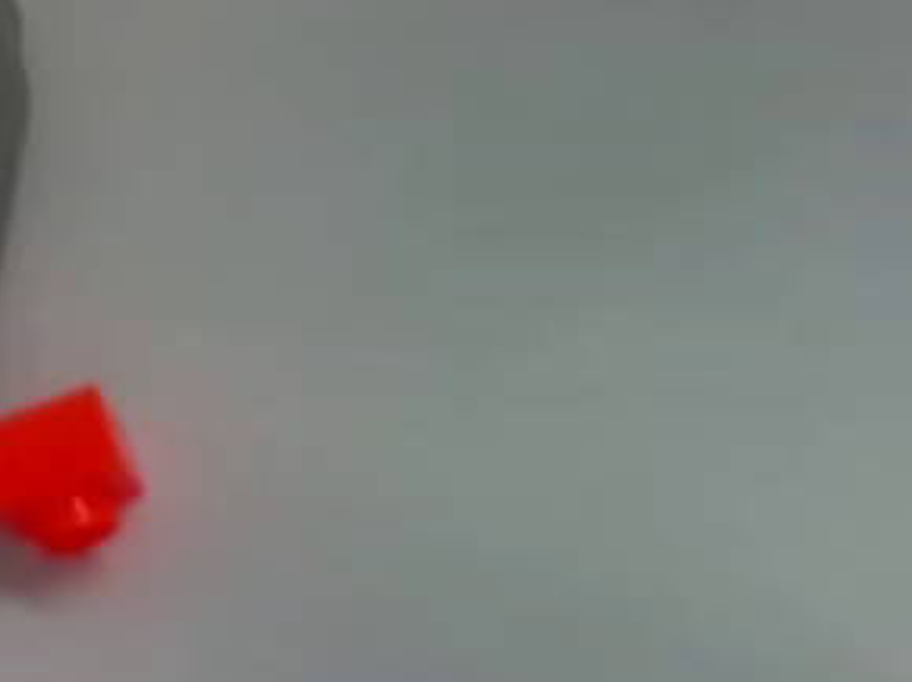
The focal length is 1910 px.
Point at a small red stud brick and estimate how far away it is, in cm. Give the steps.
Position in the image: (51, 463)
Edge pixels: (28, 409), (85, 552)
Size in pixels = sqrt((85 - 28)^2 + (552 - 409)^2) = 154 px
True size: about 1.8 cm
Depth = focal length * true size / size in pixels = 1910 * 1.8 / 154 = 22.3 cm
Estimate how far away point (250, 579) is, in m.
0.21
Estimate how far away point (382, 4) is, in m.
0.23
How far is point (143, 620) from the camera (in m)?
0.21
